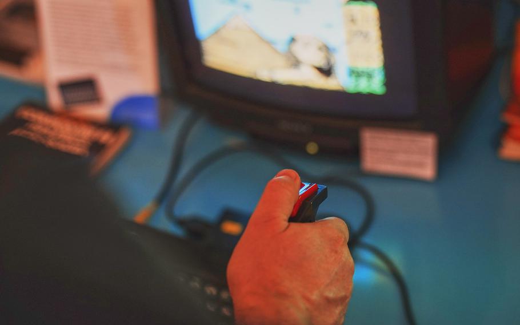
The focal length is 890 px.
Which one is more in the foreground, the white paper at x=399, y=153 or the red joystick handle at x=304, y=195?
The red joystick handle.

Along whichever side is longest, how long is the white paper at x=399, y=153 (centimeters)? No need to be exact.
~10 cm.

